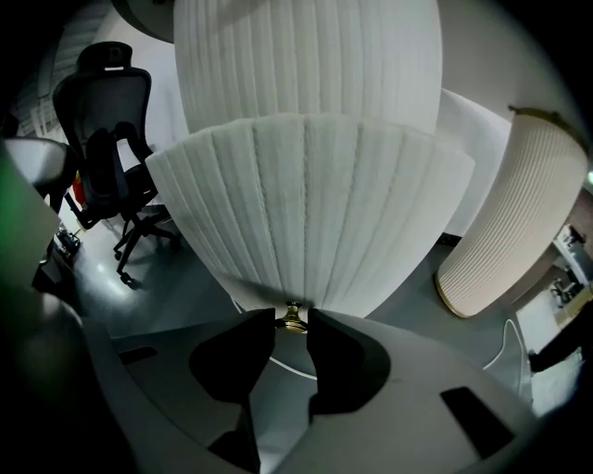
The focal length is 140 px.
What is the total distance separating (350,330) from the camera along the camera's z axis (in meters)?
0.062

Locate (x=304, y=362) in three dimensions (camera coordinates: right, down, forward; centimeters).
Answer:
(2.4, 31.8, 29.0)

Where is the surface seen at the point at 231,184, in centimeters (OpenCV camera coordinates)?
(-2.6, -2.3, 5.3)

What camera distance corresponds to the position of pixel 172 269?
508mm

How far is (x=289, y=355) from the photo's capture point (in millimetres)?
304

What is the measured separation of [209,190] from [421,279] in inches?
28.21

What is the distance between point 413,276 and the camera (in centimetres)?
47.1

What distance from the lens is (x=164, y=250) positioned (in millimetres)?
608

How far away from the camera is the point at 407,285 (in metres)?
0.450

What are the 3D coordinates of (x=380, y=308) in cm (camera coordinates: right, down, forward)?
(29.5, 24.2, 41.1)

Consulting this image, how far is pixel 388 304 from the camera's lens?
0.418m

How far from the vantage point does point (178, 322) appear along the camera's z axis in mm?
349

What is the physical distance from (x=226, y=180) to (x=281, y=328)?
0.342 ft

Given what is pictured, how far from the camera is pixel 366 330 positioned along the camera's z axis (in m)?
0.059
